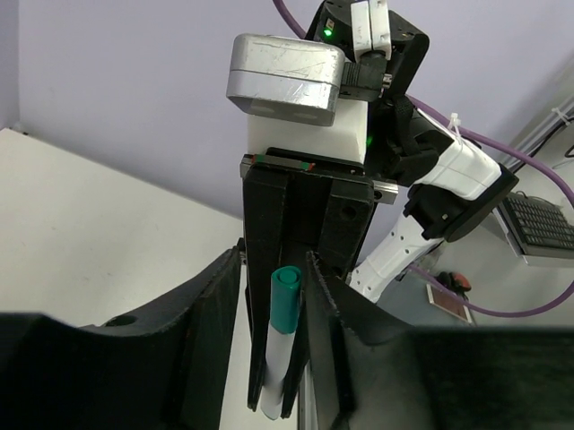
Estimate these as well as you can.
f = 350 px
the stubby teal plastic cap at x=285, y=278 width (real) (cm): 1.1
